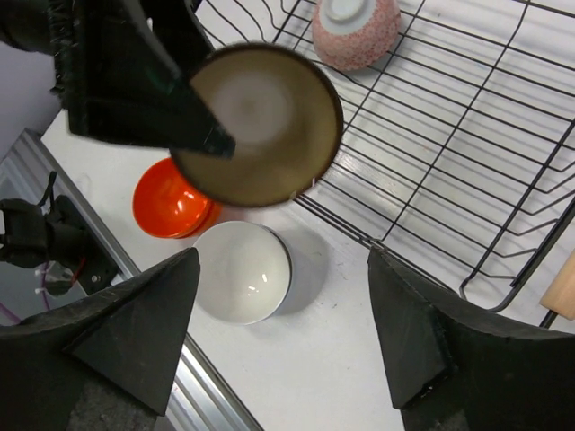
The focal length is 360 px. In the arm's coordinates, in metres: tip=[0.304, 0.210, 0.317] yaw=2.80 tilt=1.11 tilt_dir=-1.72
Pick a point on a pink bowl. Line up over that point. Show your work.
Pink bowl: pixel (359, 36)
Where the gripper would land: (379, 274)
Error right in the image ≈ -0.003 m
Error up in the image ≈ 0.278 m
Image right, in the arm's axes = (cos(yaw), sin(yaw)) = (cos(2.80), sin(2.80)) = (-0.942, 0.335)
Image up, in the arm's axes = (-sin(yaw), cos(yaw)) = (-0.335, -0.942)
Move = error right × image right + error up × image up = -0.003 × (-0.942, 0.335) + 0.278 × (-0.335, -0.942) = (-0.090, -0.263) m
Goal = tip + move = (0.304, 0.210) + (-0.090, -0.263) = (0.214, -0.053) m
Length of the move = √((-0.090)² + (-0.263)²) = 0.278 m
Lined up already (within 0.02 m)? 0.278 ≥ 0.02, so no
